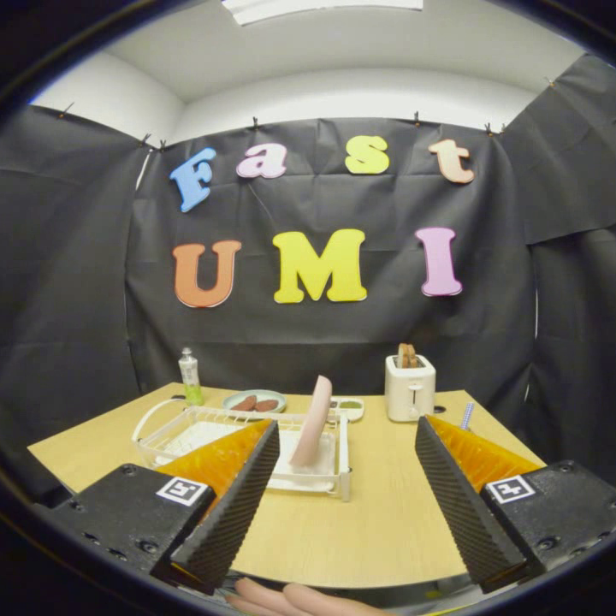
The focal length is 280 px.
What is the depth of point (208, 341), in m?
1.023
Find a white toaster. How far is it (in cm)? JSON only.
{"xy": [411, 388], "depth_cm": 67.1}
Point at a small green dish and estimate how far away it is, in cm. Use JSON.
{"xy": [254, 400], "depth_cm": 79.5}
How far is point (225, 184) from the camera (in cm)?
100.1
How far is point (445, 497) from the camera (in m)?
0.084
